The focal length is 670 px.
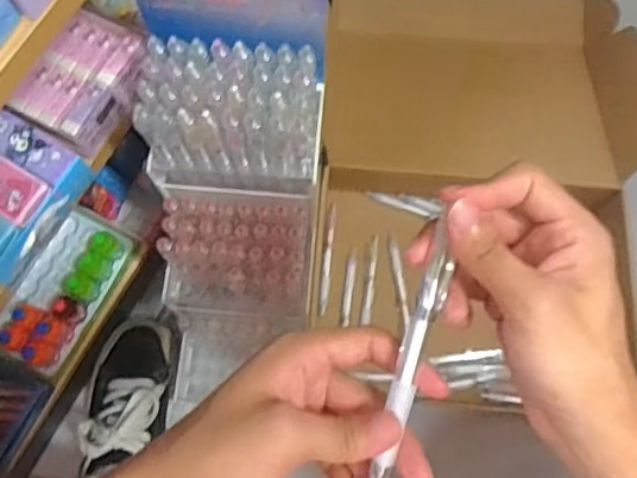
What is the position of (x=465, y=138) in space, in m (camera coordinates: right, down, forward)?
(0.185, -0.129, 0.850)

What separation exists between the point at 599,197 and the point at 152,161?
1.770 feet

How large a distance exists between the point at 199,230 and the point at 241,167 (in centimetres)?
7.1

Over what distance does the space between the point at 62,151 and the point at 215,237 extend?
14.4 cm

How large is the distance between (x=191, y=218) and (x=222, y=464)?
12.18 inches

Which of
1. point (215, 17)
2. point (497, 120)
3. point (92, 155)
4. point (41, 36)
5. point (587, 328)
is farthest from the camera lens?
point (497, 120)

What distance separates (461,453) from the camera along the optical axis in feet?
2.60

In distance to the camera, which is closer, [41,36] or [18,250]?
[41,36]

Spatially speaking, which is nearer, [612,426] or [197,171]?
[612,426]

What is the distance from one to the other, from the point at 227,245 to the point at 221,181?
0.188 ft

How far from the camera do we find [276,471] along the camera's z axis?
0.30 meters

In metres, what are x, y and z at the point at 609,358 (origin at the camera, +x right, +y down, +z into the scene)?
(0.121, 0.048, 0.295)

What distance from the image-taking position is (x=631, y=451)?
0.29 meters

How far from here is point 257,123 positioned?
0.47 metres

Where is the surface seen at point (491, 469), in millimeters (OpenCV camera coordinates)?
(188, 246, 786)

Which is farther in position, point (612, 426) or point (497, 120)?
point (497, 120)

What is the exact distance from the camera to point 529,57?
0.91 m

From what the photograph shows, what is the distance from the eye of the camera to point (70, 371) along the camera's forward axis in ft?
2.34

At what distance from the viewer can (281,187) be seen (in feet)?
1.91

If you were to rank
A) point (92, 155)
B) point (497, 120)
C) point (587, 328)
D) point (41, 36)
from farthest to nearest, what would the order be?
point (497, 120) → point (92, 155) → point (41, 36) → point (587, 328)

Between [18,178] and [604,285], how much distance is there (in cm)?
41.2

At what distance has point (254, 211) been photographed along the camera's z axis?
57.6cm

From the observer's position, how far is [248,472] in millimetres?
299
